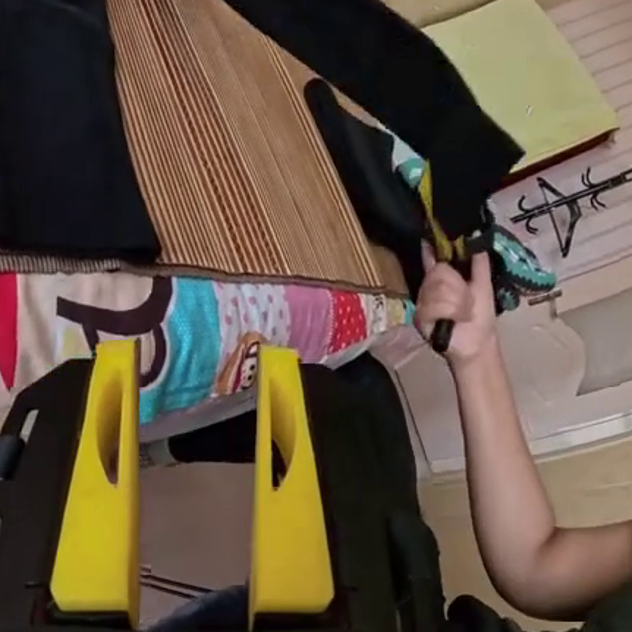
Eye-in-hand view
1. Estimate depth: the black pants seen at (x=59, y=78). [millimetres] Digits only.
252
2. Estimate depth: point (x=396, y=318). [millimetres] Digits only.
791
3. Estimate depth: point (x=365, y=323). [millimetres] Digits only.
639
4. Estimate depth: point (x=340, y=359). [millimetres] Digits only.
606
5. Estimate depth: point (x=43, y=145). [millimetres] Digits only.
222
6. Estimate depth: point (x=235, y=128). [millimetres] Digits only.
503
